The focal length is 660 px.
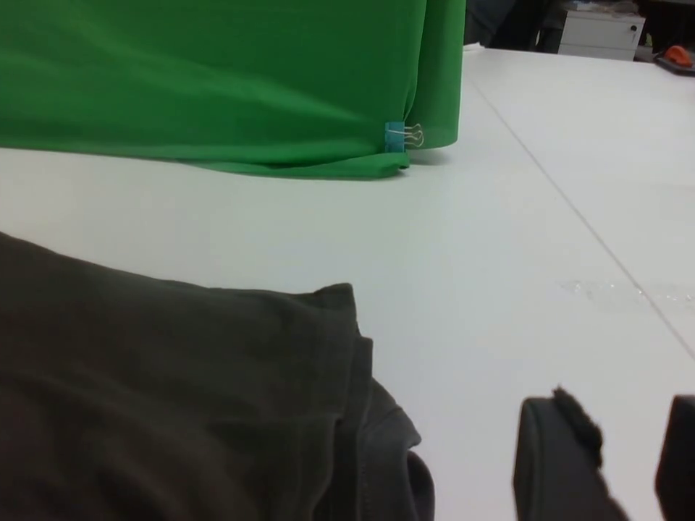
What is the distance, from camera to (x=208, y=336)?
0.38 meters

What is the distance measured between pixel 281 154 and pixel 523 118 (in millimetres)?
396

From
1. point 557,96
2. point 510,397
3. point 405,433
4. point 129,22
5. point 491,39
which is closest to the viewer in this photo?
point 405,433

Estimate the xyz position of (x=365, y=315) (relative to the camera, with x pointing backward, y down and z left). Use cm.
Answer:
(-44.9, 3.8, -1.3)

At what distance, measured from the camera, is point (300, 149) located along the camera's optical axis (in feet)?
2.18

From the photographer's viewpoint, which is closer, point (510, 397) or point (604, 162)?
point (510, 397)

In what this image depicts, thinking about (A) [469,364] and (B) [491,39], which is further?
(B) [491,39]

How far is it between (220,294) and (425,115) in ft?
1.14

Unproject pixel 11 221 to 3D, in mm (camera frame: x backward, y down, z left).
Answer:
(-528, -31, 262)

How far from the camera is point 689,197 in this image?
689 mm

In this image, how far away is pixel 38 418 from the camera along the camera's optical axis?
12.30 inches

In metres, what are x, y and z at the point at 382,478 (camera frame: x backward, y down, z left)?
(-0.300, 0.100, -0.016)

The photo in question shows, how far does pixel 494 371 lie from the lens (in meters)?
0.41

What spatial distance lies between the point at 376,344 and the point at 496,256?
0.555 ft

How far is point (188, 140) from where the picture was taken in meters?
0.66

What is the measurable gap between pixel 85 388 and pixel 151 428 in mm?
52

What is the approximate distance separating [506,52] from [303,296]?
0.98 meters

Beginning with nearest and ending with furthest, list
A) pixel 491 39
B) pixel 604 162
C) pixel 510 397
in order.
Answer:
pixel 510 397 → pixel 604 162 → pixel 491 39

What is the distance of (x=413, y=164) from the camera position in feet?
2.33

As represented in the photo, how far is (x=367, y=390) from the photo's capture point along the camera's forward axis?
0.36m

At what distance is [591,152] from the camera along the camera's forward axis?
2.612 feet

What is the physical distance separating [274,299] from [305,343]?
0.04 meters

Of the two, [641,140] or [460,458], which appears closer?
[460,458]
